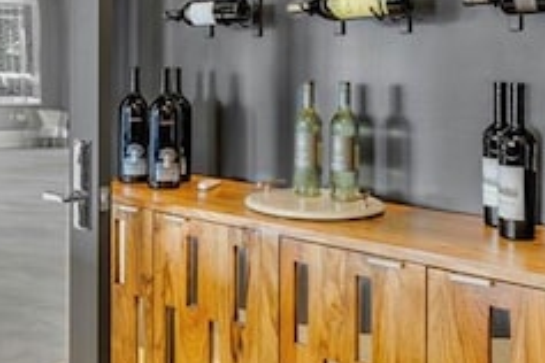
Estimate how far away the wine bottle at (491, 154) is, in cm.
175.1
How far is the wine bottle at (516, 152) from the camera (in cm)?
164.6
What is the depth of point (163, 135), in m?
2.35
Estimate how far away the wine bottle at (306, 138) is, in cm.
209.4
